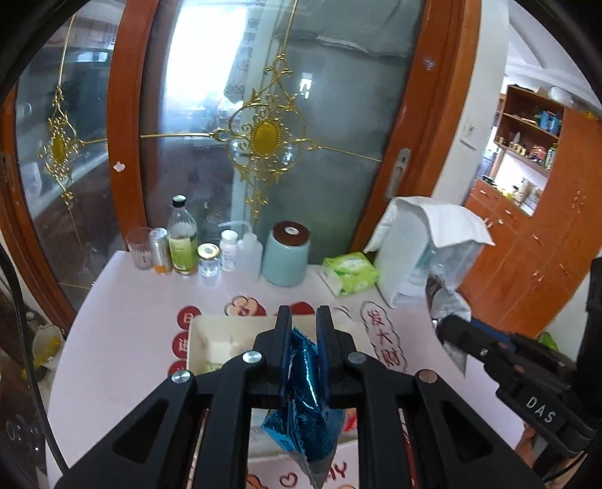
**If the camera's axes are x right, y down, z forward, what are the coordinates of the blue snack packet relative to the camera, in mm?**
(3, 73, 77)

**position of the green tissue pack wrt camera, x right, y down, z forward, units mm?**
(127, 48, 571)

